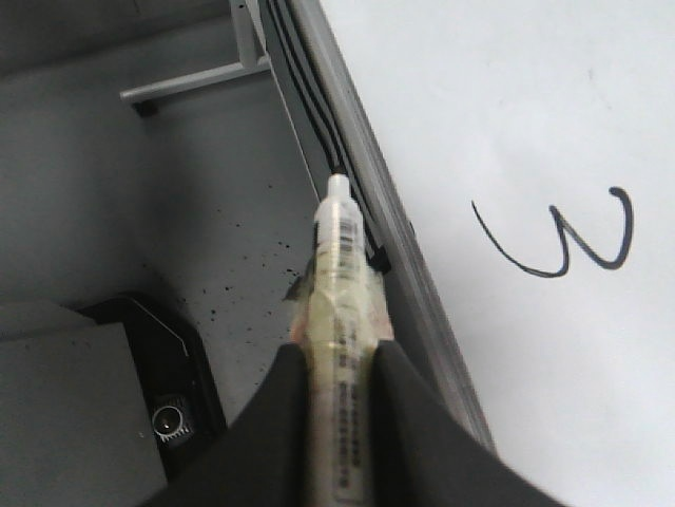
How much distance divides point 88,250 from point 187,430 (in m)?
0.483

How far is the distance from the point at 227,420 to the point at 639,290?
3.145 ft

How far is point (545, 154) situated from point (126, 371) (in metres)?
0.787

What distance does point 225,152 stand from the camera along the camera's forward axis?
1.188 metres

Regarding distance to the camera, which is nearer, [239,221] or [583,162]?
[583,162]

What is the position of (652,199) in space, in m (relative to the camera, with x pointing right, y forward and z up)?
(0.121, 0.203, 0.017)

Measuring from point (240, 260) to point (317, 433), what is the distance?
3.458ft

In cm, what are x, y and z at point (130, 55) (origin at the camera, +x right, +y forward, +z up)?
(-49.8, 122.7, 44.0)

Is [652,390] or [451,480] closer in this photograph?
[451,480]

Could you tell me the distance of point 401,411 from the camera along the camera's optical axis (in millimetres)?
84

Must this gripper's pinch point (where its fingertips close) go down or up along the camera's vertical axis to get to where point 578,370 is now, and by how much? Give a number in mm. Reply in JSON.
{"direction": "down", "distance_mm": 24}

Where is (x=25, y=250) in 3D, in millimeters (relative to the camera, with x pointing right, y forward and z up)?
(-668, 1103, -17)

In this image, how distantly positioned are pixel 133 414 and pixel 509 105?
76.3 cm

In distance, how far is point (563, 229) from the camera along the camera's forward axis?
228 mm

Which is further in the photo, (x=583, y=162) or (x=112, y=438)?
(x=112, y=438)

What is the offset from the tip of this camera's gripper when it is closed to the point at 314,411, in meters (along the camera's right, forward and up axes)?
(-0.006, -0.017, -0.001)

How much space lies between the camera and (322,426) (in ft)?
0.317

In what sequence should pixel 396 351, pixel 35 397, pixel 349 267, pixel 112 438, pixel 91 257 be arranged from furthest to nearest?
pixel 91 257
pixel 112 438
pixel 35 397
pixel 349 267
pixel 396 351

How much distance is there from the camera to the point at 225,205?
1.158m

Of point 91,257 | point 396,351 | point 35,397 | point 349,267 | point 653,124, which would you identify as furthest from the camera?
point 91,257

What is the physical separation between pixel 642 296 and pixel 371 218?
14.4cm

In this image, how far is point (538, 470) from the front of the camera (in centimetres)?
24.8

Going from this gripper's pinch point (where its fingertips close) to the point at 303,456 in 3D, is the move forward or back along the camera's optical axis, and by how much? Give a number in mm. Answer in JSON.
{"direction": "back", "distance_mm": 25}

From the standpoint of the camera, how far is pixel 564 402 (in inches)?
9.26

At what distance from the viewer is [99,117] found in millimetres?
1194

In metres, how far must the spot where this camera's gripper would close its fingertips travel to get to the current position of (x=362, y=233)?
0.045

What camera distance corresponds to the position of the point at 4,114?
1.178 metres
